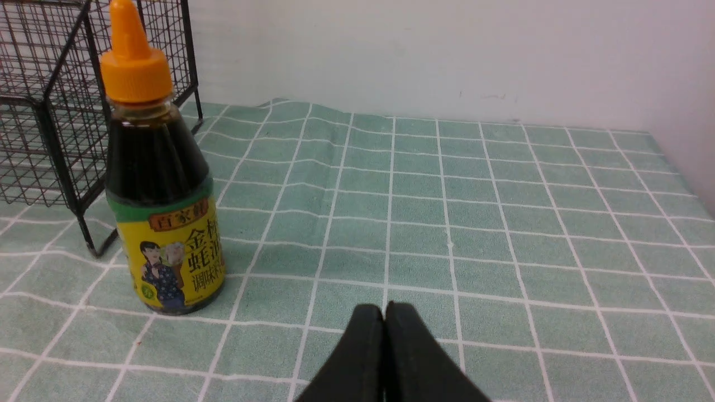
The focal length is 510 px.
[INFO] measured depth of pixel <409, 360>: 8.7 cm
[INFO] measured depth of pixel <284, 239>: 40.0 cm
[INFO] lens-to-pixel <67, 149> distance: 48.2 cm
